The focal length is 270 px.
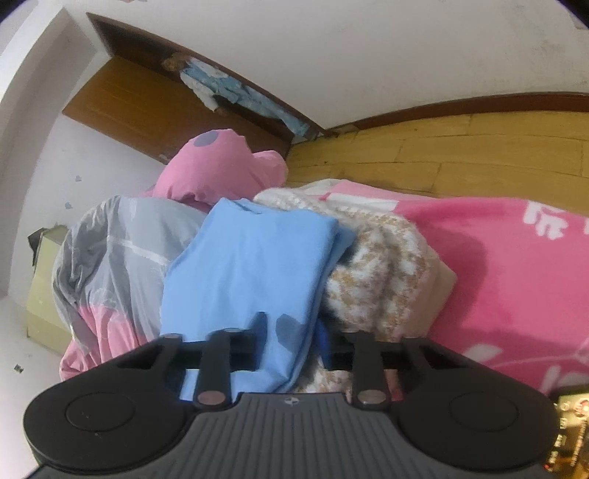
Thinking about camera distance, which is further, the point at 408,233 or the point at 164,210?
the point at 164,210

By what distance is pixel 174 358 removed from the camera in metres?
0.07

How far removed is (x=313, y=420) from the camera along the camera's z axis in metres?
0.05

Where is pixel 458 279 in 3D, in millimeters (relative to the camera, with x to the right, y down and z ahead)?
(116, 19, 166)

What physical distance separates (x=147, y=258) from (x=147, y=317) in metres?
0.10

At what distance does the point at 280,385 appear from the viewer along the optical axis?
122 millimetres

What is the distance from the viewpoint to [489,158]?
0.67 meters

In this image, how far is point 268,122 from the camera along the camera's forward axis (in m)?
1.92

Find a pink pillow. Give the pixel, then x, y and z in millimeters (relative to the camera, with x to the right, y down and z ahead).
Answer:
[217,166], at (-126, -144, 434)

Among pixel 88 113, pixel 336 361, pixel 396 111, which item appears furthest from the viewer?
pixel 88 113

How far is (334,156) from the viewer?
4.775 feet

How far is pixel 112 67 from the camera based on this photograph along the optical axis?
1.52m

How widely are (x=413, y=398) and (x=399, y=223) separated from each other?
10.9 centimetres

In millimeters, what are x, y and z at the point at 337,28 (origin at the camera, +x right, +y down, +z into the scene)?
(150, -751, 688)

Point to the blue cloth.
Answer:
(250,266)

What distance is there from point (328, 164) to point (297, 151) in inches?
21.07

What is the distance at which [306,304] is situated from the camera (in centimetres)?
12.1

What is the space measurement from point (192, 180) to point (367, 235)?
0.36m

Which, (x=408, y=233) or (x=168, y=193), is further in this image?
(x=168, y=193)
